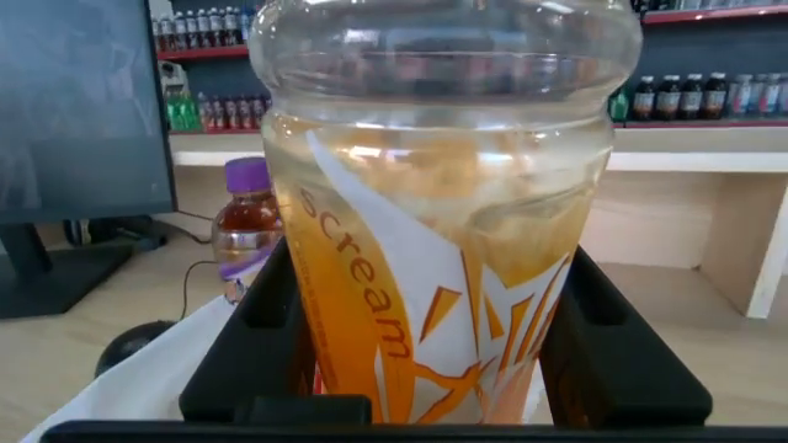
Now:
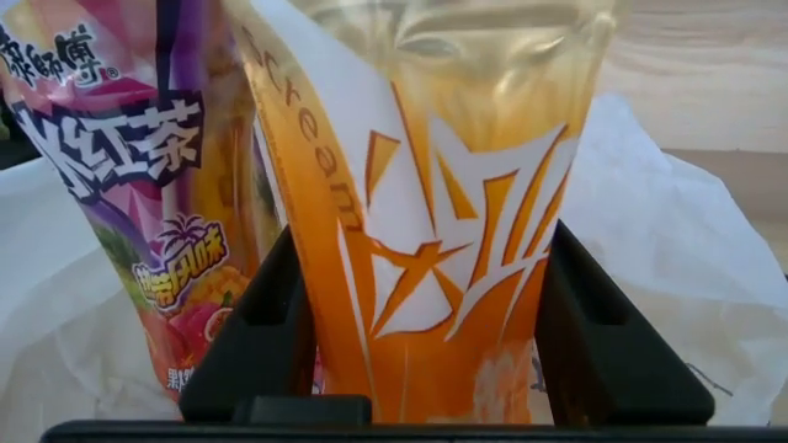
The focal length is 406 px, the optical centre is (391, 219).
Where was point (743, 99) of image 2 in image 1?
[608, 241]
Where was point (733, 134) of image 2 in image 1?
[607, 263]
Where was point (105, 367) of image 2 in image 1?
hidden
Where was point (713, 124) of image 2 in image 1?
[594, 256]
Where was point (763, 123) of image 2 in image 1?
[624, 256]
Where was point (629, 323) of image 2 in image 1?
on the gripper
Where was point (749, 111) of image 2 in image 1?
[614, 249]
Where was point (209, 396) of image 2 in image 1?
on the gripper
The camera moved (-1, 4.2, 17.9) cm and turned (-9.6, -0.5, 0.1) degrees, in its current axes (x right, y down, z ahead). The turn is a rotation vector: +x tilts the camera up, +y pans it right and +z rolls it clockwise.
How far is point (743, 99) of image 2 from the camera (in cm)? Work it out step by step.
Match in image 1: (608, 241)
Lens distortion: small
With the camera's turn undone = (608, 241) rotated by (9.6, 0.5, -0.1) degrees = (614, 172)
Shift in x = 614 - 743 = -129 px
Pixels from centre = 614 - 391 = 223 px
Depth = (focal length * move right - pixels from centre * move ahead) / shift = (406 * (-1) - 223 * 17.9) / (-129) = (-406 - 3991.7) / (-129) = -4397.7 / (-129) = 34.1 cm
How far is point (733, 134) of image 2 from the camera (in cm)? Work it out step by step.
Match in image 1: (607, 263)
Lens distortion: small
With the camera's turn undone = (607, 263) rotated by (9.6, 0.5, -0.1) degrees = (611, 194)
Shift in x = 611 - 733 = -122 px
Pixels from centre = 611 - 391 = 220 px
Depth = (focal length * move right - pixels from centre * move ahead) / shift = (406 * (-1) - 220 * 17.9) / (-122) = (-406 - 3938) / (-122) = -4344 / (-122) = 35.6 cm
